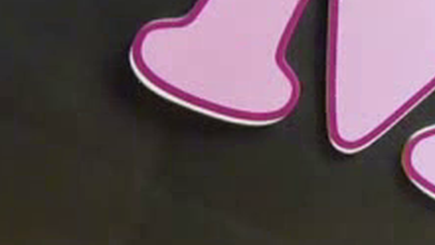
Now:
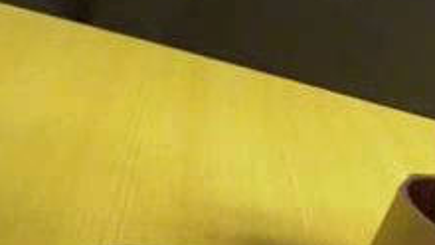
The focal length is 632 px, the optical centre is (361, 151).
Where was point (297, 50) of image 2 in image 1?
out of view
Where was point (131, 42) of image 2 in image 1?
out of view
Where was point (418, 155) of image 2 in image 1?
out of view
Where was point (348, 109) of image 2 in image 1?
out of view
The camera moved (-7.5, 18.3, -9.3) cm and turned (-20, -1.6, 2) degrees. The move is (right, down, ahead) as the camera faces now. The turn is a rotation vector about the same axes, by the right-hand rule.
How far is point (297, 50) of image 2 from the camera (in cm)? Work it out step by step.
Same point in image 1: out of view, so can't triangulate
Estimated depth ≈ 65.4 cm
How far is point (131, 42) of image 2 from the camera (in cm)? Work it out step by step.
Same point in image 1: out of view, so can't triangulate
Estimated depth ≈ 59.2 cm
